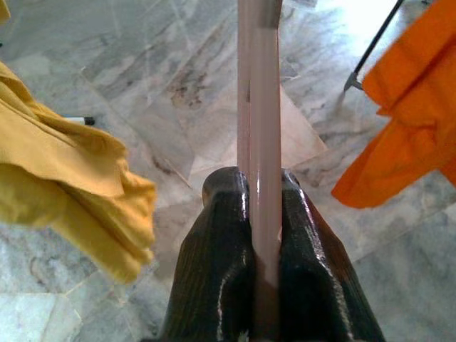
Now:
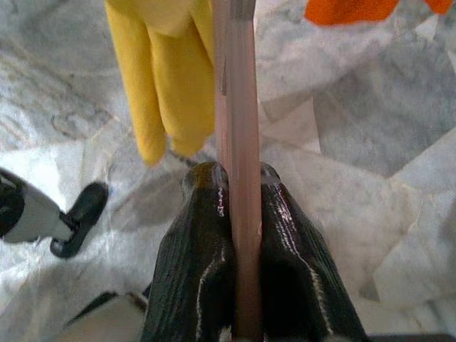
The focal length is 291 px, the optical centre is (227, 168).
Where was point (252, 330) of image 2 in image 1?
on the gripper
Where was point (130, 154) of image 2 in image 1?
[102, 325]
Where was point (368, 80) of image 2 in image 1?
[390, 266]
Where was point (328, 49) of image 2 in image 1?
[346, 221]
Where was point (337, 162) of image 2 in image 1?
out of view
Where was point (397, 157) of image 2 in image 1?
out of view
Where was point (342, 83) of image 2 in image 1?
[359, 265]
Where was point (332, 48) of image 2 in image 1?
[351, 221]
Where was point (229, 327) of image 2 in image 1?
on the gripper
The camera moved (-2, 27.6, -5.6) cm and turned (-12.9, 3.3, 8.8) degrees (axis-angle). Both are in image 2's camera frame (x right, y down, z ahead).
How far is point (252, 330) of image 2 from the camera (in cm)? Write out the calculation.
Match in image 1: it moves with the camera, so can't triangulate
Depth ≈ 6.0 cm
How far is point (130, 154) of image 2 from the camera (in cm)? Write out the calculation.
Match in image 1: (102, 325)
Lens distortion: small
Without the rotation = (102, 325) rotated by (12.9, -3.3, -8.8) degrees = (114, 268)
Shift in y = 268 − 154 = 114 px
Pixels from centre = 268 − 168 = 100 px
Depth = (focal length × move down − pixels from centre × move ahead) / shift = (291 × 27.6 − 100 × (-5.6)) / 114 = (8031.6 − (-560)) / 114 = 8591.6 / 114 = 75.4 cm
